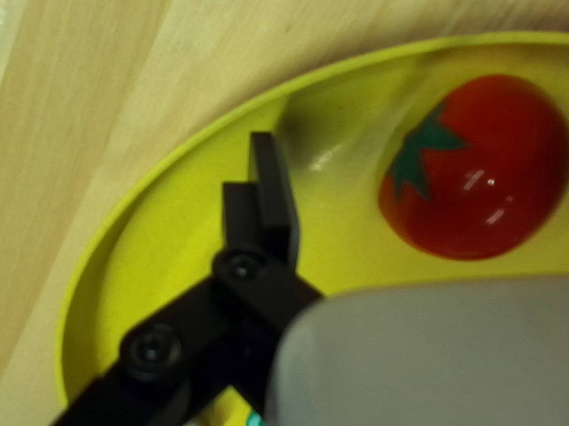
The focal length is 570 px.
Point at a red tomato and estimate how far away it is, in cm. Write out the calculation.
Pixel: (482, 167)
Edges: (411, 244), (551, 101)
Size in pixels = √((551 − 411)² + (244 − 101)²) = 200 px
True size ≈ 5.4 cm
Distance = focal length × true size / size in pixels = 570 × 5.4 / 200 = 15.4 cm
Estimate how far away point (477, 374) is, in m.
0.07
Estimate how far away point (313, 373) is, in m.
0.07
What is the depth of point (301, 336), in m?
0.07
